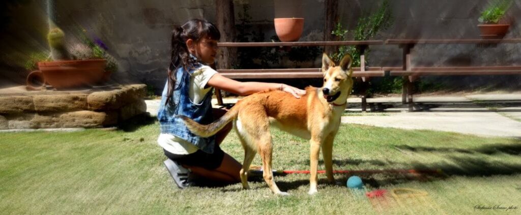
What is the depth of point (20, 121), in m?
5.516
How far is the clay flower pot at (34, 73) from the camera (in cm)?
624.2
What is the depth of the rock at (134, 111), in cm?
623.0
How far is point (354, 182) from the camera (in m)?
3.238
